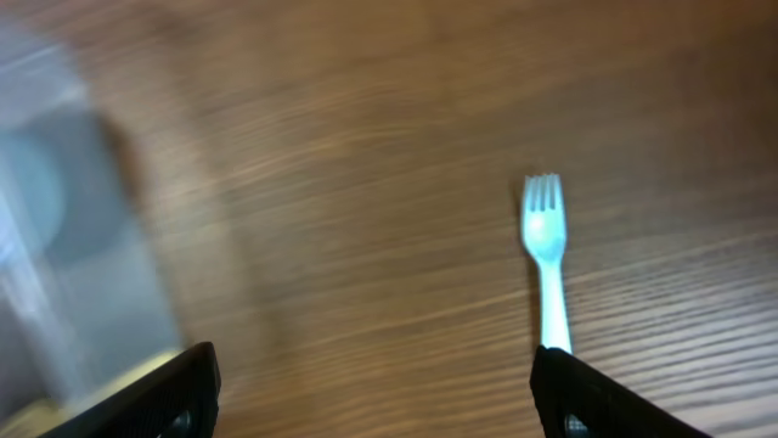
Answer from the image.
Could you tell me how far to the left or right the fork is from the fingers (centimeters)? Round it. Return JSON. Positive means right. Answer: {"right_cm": 10}
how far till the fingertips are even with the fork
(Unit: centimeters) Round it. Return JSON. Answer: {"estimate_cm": 15}
